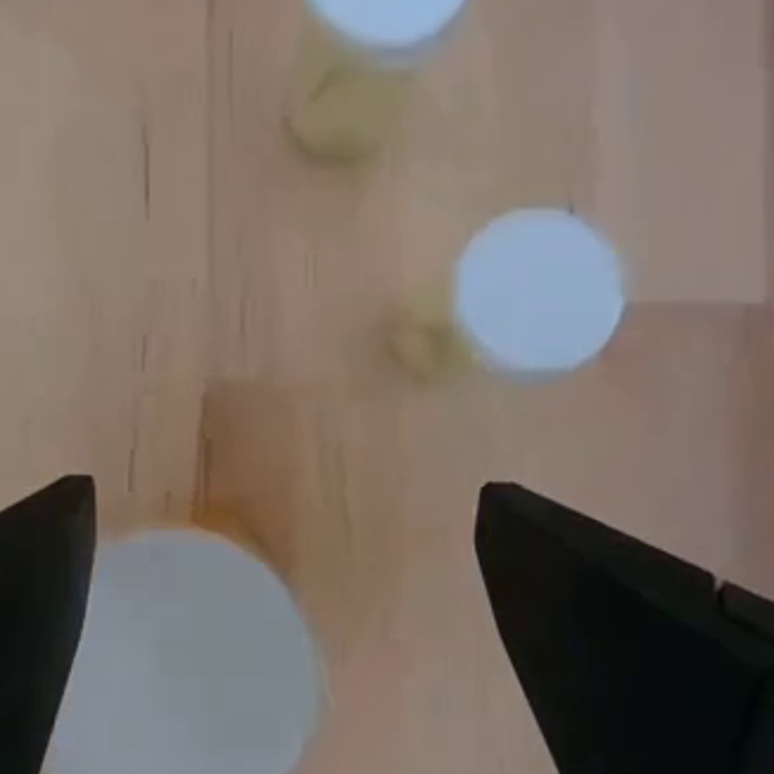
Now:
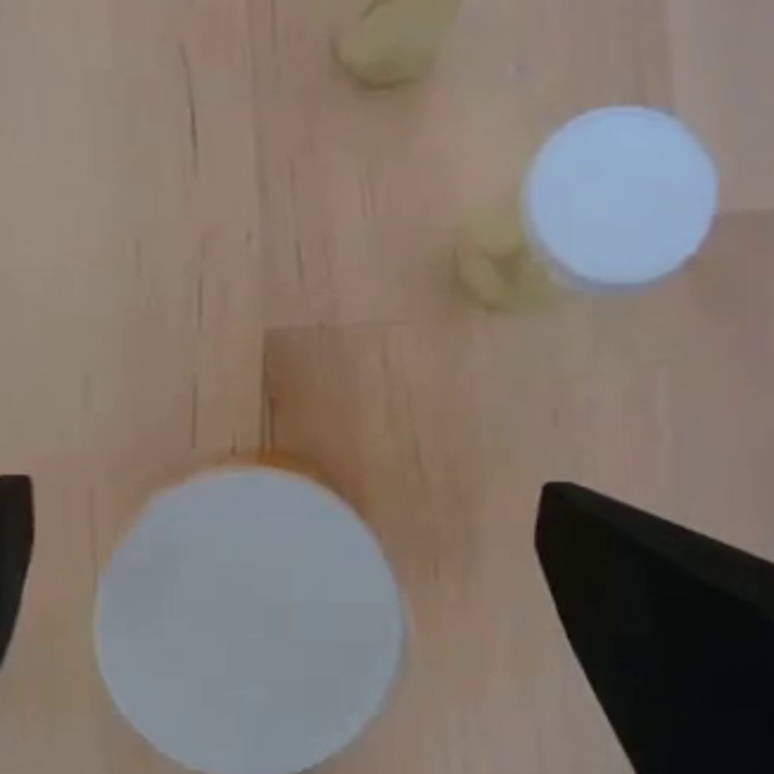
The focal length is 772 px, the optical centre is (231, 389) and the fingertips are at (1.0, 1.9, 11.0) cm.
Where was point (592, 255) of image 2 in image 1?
[513, 341]
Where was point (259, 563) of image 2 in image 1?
[186, 622]
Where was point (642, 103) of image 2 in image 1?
[567, 203]
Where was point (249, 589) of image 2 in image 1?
[175, 646]
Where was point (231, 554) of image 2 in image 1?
[160, 611]
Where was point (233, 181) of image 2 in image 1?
[183, 237]
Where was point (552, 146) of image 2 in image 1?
[480, 239]
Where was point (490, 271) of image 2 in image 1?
[422, 345]
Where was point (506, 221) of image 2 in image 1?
[439, 301]
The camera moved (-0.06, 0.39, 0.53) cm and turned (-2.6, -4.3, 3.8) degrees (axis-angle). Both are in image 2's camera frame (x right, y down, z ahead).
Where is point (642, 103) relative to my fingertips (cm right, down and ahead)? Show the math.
Same point in image 1: (567, 203)
Lens distortion: small, but the parallax is too slight for a reliable depth
Depth ≈ 17.3 cm
Right of the camera = (x − centre x) × depth / focal length = (642 − 231) × 17.3 / 772 = 9.2 cm
Down from the camera = (y − centre y) × depth / focal length = (103 − 389) × 17.3 / 772 = -6.4 cm
Offset = (right, down, depth) − fingertips = (9.2, -6.4, 17.3) − (1.0, 1.9, 11.0) = (8.2, -8.3, 6.3) cm
Is that point where the fingertips would close? no
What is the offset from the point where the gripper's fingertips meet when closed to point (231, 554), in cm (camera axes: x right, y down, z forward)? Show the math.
Same point in image 1: (160, 611)
Lens distortion: small, but the parallax is too slight for a reliable depth
Depth ≈ 11.1 cm
Right of the camera = (x − centre x) × depth / focal length = (231 − 231) × 11.1 / 772 = 0.0 cm
Down from the camera = (y − centre y) × depth / focal length = (554 − 389) × 11.1 / 772 = 2.4 cm
Offset = (right, down, depth) − fingertips = (0.0, 2.4, 11.1) − (1.0, 1.9, 11.0) = (-1.0, 0.5, 0.1) cm
Is that point where the fingertips would close? yes
